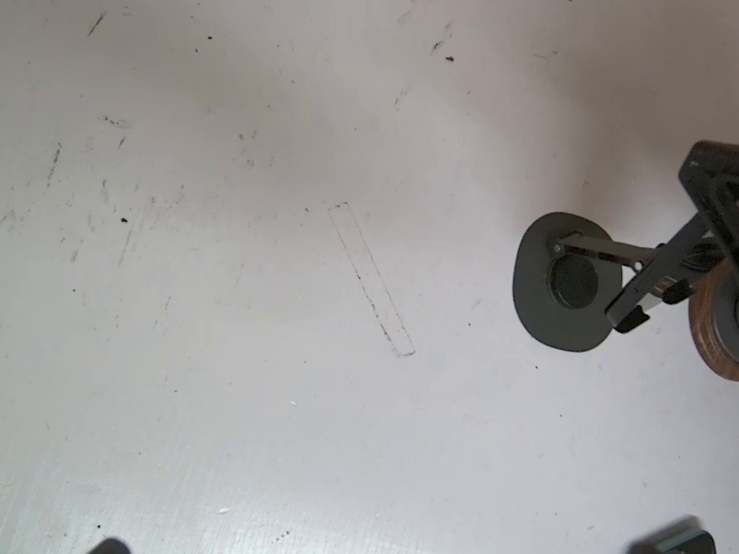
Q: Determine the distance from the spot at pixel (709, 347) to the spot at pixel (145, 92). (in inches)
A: Straight-line distance, the spot at pixel (709, 347) to the spot at pixel (145, 92): 15.0 inches.
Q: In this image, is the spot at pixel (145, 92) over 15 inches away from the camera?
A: no
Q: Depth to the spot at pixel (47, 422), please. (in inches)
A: Seen from the camera, the spot at pixel (47, 422) lies at a depth of 9.0 inches.
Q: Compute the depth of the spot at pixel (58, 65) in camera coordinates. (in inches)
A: The distance from the camera to the spot at pixel (58, 65) comes out to 9.5 inches.
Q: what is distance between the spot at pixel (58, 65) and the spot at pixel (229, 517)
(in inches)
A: The spot at pixel (58, 65) and the spot at pixel (229, 517) sit about 8.8 inches from each other.
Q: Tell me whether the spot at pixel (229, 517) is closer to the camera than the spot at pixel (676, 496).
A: yes
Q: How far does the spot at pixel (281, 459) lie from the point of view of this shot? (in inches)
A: In camera coordinates, the spot at pixel (281, 459) has a depth of 10.1 inches.
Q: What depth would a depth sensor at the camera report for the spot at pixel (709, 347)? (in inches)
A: From the look of it, the spot at pixel (709, 347) is 13.2 inches from the camera.
